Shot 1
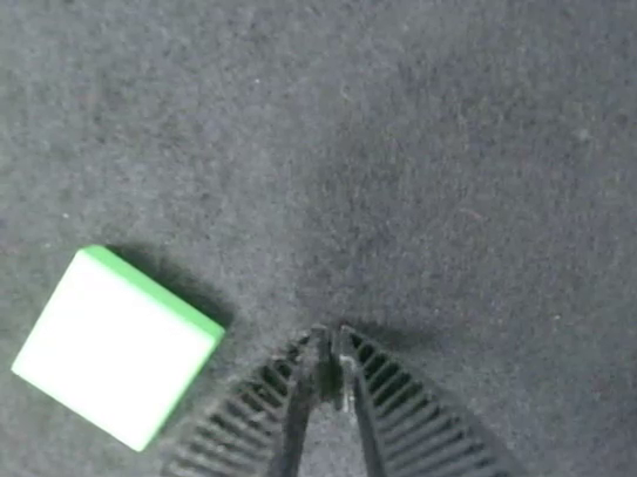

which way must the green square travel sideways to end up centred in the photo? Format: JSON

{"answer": "right"}

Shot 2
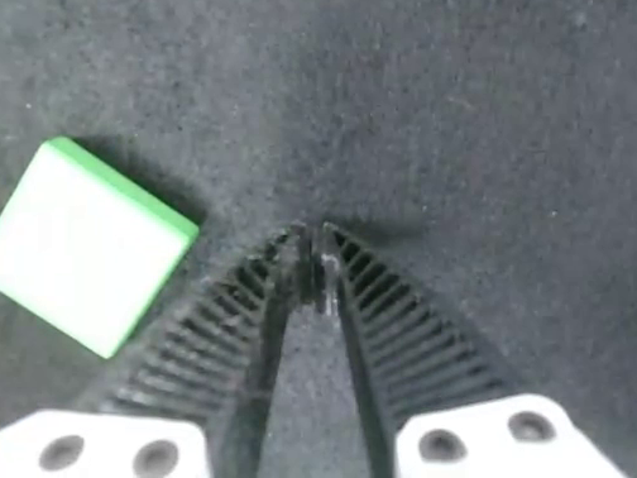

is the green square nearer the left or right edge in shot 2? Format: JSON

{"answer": "left"}

